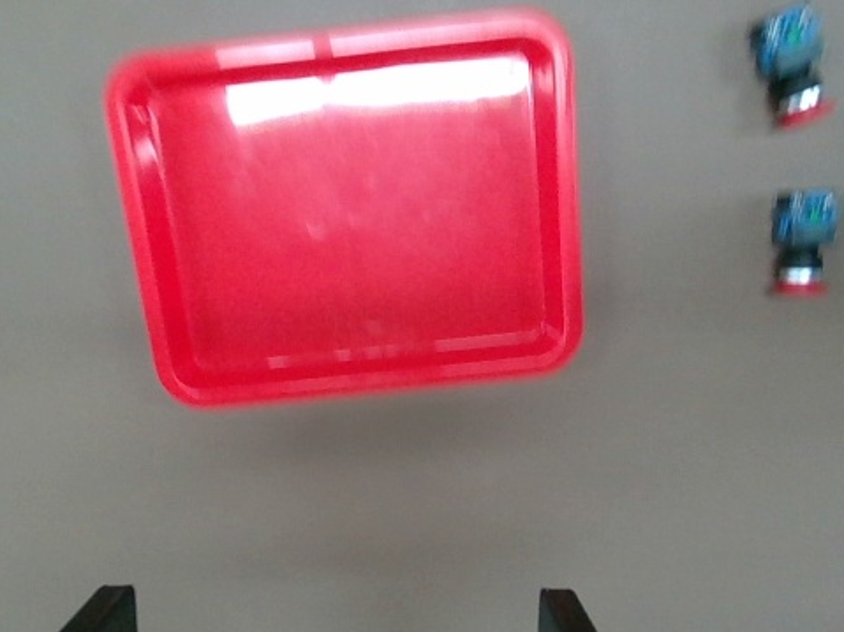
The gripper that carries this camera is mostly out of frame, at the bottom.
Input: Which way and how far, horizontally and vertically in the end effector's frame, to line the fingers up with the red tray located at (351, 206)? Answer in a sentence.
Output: The sideways and vertical offset from the gripper's axis to the red tray located at (351, 206) is 1.4 cm to the left and 13.7 cm up.
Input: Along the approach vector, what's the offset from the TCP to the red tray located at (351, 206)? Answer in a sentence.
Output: Along the gripper's pointing direction, the red tray located at (351, 206) lies ahead of the fingertips by 37.5 cm.
